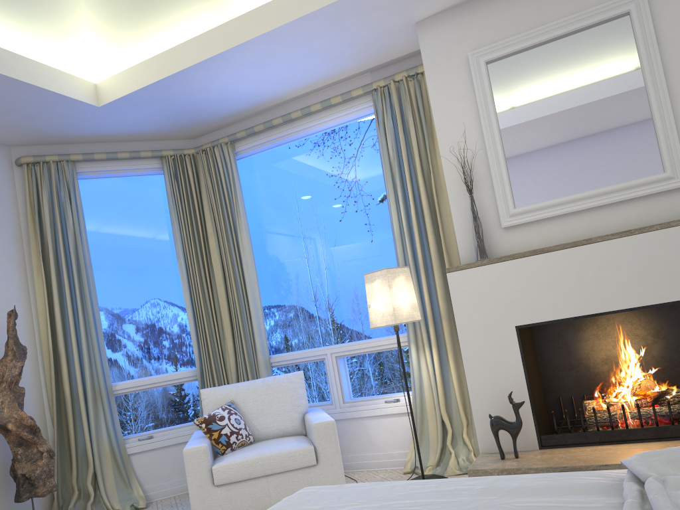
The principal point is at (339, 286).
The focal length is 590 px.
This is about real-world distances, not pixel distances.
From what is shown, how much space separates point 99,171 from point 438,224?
240 cm

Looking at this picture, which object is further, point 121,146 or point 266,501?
point 121,146

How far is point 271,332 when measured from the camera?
4.19 m

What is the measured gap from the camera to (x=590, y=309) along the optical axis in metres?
2.76

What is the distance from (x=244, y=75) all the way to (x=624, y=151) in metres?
2.14

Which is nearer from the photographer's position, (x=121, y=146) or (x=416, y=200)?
(x=416, y=200)

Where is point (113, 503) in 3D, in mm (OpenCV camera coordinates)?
(-1443, 1381, 3752)

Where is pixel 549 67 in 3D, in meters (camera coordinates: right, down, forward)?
(1.04, -1.09, 2.92)

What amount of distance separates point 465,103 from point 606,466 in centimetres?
189

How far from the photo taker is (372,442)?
148 inches

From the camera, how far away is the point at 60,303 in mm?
3857

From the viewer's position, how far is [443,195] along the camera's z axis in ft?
11.5

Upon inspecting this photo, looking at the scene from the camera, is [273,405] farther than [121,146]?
No

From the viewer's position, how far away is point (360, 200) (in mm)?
3884

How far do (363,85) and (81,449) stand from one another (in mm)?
2949

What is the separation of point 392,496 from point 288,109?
3.23 m

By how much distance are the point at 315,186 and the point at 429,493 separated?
2995 mm

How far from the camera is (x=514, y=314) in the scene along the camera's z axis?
2.91m

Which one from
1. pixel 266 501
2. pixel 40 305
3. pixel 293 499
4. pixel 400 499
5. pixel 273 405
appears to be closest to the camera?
pixel 400 499

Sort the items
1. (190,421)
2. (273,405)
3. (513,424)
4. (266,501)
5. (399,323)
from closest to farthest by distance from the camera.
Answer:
(513,424) → (266,501) → (399,323) → (273,405) → (190,421)

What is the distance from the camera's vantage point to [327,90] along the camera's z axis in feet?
12.8

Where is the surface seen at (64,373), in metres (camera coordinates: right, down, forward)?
(-1.78, 0.56, 3.79)

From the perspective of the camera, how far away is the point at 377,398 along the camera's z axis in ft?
12.4
